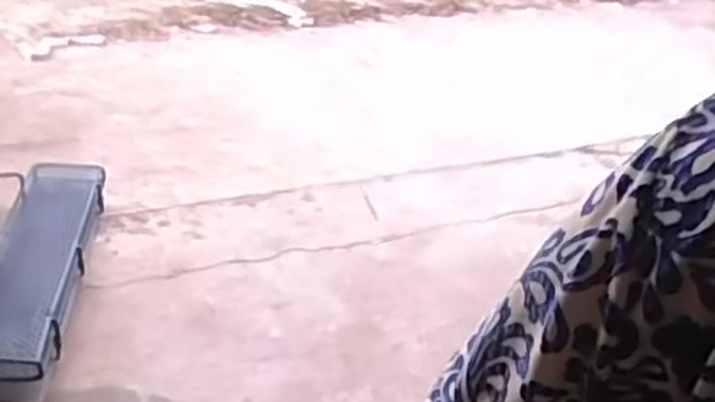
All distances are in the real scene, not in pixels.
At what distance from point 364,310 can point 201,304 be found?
32.1 cm

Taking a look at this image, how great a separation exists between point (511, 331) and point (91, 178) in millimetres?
1672

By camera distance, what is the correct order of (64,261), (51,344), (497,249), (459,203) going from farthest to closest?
1. (459,203)
2. (497,249)
3. (64,261)
4. (51,344)

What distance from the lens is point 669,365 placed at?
0.820 ft

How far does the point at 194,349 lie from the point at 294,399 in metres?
0.219

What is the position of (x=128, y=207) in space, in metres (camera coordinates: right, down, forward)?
(-0.516, 0.015, 1.941)

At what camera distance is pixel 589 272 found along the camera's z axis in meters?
0.267

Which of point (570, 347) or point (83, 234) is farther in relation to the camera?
point (83, 234)

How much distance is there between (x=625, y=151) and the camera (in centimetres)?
229.9

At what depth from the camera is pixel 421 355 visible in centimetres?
152.1

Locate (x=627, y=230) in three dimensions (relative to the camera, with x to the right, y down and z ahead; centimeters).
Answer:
(7.8, 0.9, 25.5)

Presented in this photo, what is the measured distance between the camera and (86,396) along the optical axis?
54.71 inches

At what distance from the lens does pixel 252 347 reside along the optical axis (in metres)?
1.593

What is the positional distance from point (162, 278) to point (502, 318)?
4.796ft

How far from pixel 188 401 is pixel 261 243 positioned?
46.8 cm

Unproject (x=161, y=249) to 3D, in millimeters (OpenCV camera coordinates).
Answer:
(-405, 100, 1782)

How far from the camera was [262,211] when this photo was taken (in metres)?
1.920

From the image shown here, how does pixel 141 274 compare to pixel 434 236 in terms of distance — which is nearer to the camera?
pixel 141 274

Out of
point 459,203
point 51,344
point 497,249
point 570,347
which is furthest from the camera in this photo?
point 459,203

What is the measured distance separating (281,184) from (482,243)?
48.1 cm

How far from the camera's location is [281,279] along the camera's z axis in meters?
1.732

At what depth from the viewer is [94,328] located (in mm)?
1518
